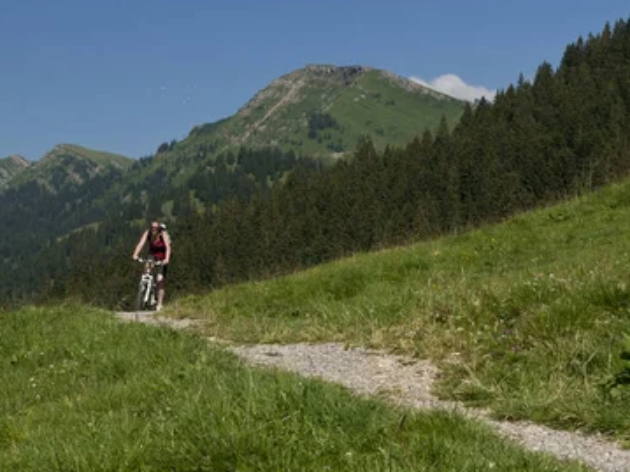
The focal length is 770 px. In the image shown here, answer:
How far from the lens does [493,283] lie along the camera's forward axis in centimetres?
1221

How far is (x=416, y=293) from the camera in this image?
12.5m

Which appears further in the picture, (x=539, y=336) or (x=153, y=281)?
(x=153, y=281)

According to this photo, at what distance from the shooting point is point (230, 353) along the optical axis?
10.6 m

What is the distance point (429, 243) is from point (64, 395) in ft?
48.0

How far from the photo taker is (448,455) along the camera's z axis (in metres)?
5.09

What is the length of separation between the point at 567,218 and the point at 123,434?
17.6m

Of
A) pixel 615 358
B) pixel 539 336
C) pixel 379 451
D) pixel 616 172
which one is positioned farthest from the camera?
pixel 616 172

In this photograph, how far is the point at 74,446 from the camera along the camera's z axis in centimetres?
565

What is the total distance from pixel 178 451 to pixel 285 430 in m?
0.76

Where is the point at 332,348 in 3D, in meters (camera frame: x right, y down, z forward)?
(0.27, 1.65, 11.38)

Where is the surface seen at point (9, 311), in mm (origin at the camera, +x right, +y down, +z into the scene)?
(-6547, 1634, 17335)

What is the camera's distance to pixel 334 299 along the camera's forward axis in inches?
647

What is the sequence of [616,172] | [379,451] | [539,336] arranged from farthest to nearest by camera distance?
[616,172]
[539,336]
[379,451]

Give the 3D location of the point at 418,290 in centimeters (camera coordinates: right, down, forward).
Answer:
(178, 94, 1318)

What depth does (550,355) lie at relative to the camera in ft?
27.6

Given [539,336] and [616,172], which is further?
[616,172]

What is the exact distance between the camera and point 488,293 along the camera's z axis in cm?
1120

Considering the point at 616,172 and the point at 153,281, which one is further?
the point at 616,172

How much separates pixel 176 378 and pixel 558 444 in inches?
163

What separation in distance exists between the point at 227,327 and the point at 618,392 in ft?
27.7

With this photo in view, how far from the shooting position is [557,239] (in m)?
19.4

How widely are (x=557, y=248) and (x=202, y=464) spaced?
48.9 ft
